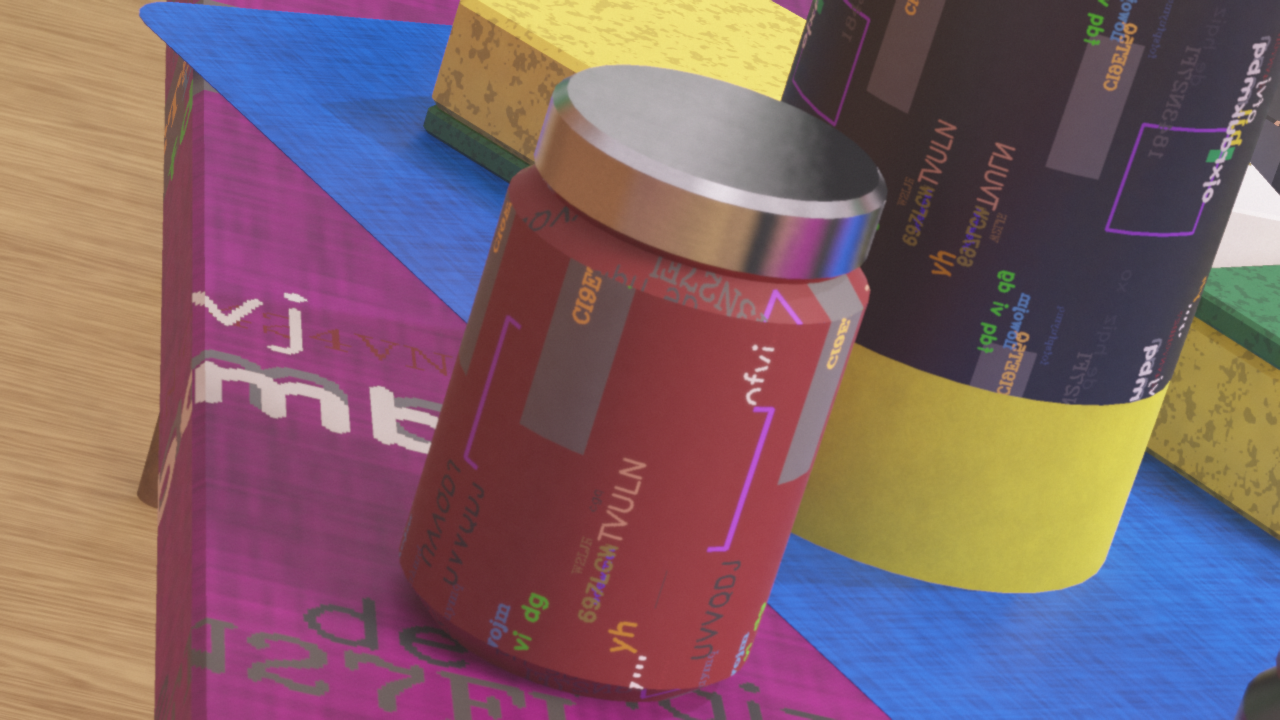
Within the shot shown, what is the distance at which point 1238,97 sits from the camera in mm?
880

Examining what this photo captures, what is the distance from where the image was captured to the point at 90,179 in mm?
3117

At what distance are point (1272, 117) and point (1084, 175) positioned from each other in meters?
0.291

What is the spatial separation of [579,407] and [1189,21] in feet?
0.488

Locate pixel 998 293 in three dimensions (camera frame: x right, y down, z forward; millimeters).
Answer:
(66, -12, 879)

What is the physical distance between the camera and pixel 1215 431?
98.2 cm

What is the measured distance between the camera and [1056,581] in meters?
0.914

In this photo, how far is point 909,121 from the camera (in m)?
0.875

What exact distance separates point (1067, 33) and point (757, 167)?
0.312ft

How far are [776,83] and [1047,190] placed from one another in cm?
18.1

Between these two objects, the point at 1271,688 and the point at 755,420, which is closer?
the point at 1271,688

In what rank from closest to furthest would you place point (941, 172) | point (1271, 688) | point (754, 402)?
point (1271, 688)
point (754, 402)
point (941, 172)

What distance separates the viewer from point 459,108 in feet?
3.417

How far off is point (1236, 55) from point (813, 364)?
0.125 metres

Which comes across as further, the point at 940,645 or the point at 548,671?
the point at 940,645

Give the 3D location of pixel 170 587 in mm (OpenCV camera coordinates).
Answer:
(-83, 40, 845)

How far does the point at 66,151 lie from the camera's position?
124.03 inches

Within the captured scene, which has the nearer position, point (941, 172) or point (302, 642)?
point (302, 642)

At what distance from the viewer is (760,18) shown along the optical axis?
3.565 ft

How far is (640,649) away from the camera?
804 millimetres

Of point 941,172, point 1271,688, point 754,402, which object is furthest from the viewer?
point 941,172

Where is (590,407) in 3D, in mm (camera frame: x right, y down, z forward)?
(-8, 8, 788)

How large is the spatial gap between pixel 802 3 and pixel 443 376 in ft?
1.064
